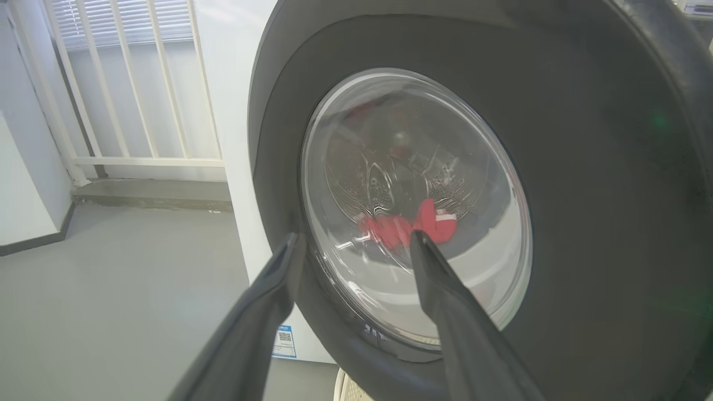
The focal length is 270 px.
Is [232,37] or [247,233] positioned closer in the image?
[232,37]

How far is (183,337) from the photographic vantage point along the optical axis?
0.677m

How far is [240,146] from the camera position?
0.399 m

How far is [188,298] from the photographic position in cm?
80.2

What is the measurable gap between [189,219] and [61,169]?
0.625 metres

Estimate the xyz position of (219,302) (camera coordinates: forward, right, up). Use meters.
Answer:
(0.782, -0.396, -0.316)

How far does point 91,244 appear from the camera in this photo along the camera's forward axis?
3.485 feet

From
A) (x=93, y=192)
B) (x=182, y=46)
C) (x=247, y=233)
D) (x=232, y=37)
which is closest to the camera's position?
(x=232, y=37)

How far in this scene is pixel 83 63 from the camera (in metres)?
1.026

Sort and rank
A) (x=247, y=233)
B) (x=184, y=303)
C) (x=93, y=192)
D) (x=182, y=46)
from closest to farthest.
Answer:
(x=247, y=233), (x=184, y=303), (x=182, y=46), (x=93, y=192)

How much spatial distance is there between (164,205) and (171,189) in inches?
3.47

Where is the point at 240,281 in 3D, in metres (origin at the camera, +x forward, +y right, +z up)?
(0.859, -0.367, -0.279)

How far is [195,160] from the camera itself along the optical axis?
1240mm

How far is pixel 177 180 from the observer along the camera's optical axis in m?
1.372

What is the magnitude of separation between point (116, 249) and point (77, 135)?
60.6 cm

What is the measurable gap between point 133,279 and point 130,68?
80.6cm

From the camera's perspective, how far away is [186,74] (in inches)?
41.32

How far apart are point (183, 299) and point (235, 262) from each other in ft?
0.631

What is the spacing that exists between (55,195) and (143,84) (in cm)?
60.3

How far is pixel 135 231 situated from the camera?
1.140 metres

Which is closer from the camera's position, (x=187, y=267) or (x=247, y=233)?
(x=247, y=233)

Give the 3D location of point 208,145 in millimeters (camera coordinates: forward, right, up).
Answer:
(1213, -666, 220)

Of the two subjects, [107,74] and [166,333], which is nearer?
[166,333]
